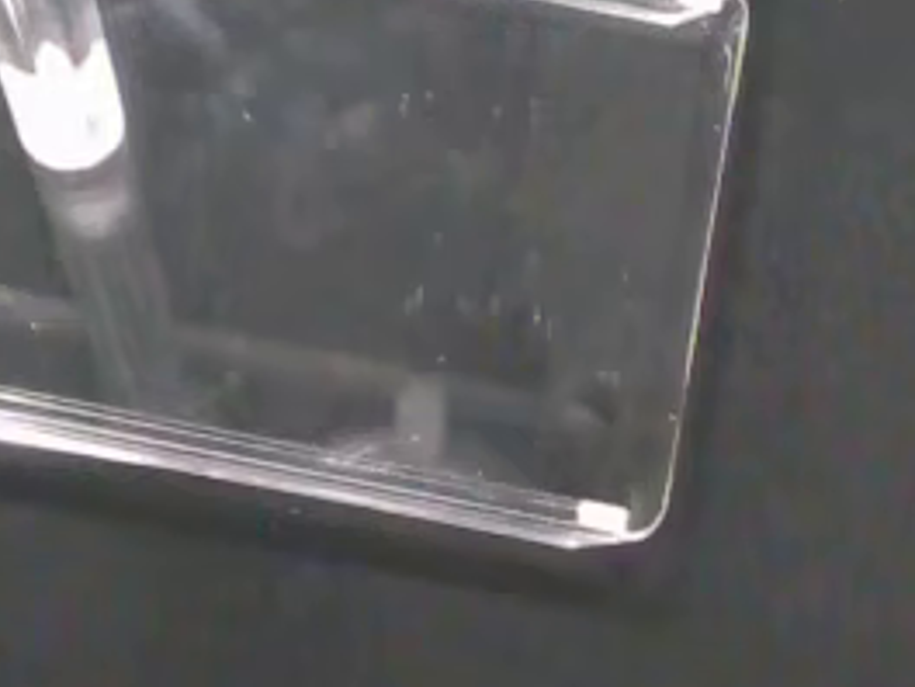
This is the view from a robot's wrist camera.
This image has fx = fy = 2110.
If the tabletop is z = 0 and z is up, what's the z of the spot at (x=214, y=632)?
Its height is 0 millimetres.

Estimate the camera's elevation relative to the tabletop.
It's 296 millimetres up.

